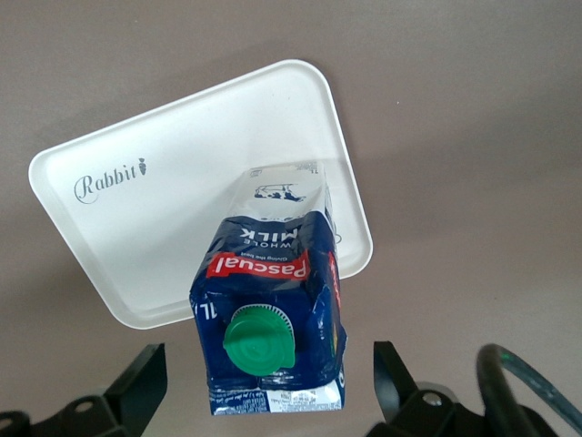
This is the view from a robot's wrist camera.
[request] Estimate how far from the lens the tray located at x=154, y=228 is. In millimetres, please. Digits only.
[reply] 369
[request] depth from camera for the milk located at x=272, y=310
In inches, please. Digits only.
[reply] 6.4
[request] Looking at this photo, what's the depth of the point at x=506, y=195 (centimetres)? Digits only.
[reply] 34.4
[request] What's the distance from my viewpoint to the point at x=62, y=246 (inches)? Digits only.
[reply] 15.0
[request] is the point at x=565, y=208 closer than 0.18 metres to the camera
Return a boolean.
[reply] False
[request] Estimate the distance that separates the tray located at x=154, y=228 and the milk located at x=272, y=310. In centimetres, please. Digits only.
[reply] 24.9
